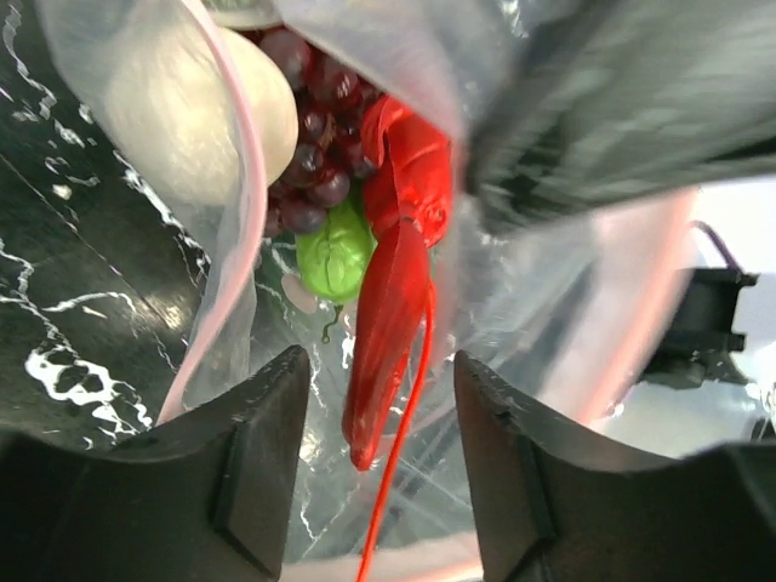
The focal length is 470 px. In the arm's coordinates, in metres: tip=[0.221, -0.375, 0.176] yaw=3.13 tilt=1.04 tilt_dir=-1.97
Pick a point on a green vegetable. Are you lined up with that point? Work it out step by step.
Green vegetable: pixel (332, 255)
Going straight down, the gripper lands at: (238, 337)
Gap right in the picture ≈ 0.026 m
Gap up in the picture ≈ 0.044 m
Picture right, in the arm's axes = (cos(yaw), sin(yaw)) = (cos(3.13), sin(3.13)) = (-1.000, 0.012)
Picture up, in the arm's axes = (-sin(yaw), cos(yaw)) = (-0.012, -1.000)
Move = gap right * picture right + gap up * picture up = 0.026 * (-1.000, 0.012) + 0.044 * (-0.012, -1.000) = (-0.027, -0.044) m
Goal = tip + move = (0.221, -0.375) + (-0.027, -0.044) = (0.194, -0.419) m
Length of the move = sqrt((-0.027)^2 + (-0.044)^2) = 0.052 m
Lined up (within 0.02 m)? 0.052 >= 0.02, so no
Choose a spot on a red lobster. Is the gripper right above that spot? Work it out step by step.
Red lobster: pixel (408, 197)
Going straight down, the gripper lands at: (238, 337)
Gap right in the picture ≈ 0.024 m
Gap up in the picture ≈ 0.060 m
Picture right, in the arm's axes = (cos(yaw), sin(yaw)) = (cos(3.13), sin(3.13)) = (-1.000, 0.012)
Picture up, in the arm's axes = (-sin(yaw), cos(yaw)) = (-0.012, -1.000)
Move = gap right * picture right + gap up * picture up = 0.024 * (-1.000, 0.012) + 0.060 * (-0.012, -1.000) = (-0.025, -0.060) m
Goal = tip + move = (0.221, -0.375) + (-0.025, -0.060) = (0.196, -0.435) m
Length of the move = sqrt((-0.025)^2 + (-0.060)^2) = 0.065 m
Lined up (within 0.02 m)? 0.065 >= 0.02, so no
